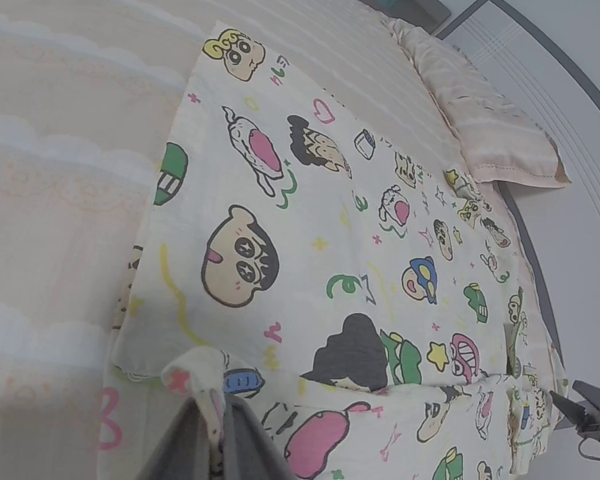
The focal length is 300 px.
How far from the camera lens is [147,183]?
0.114m

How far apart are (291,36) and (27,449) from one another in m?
0.394

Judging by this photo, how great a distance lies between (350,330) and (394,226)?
0.406 ft

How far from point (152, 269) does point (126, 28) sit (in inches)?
6.47

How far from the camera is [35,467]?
0.162ft

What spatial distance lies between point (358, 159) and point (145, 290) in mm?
206

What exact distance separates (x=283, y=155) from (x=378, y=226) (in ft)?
0.298

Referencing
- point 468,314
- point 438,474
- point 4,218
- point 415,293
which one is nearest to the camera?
point 4,218

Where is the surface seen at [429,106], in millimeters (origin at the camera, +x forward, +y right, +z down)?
(639, 302, -292)

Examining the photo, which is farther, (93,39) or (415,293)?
(415,293)

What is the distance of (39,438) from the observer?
0.054 metres

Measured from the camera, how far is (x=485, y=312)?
31.4cm

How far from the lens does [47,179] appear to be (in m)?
0.084

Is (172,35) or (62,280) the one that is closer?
(62,280)

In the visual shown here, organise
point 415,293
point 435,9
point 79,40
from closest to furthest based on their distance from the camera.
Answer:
point 79,40 → point 415,293 → point 435,9

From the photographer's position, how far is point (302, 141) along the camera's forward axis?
0.205 m

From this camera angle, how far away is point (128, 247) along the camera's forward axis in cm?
9.8

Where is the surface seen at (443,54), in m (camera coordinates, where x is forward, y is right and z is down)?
(0.843, 0.479, -0.565)

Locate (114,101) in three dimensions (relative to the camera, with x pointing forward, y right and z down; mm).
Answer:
(118, -87, -70)

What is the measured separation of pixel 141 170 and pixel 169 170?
0.48 inches

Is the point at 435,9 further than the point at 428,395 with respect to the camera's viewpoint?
Yes

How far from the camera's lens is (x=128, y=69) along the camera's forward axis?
13.1cm

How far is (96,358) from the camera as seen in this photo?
76mm
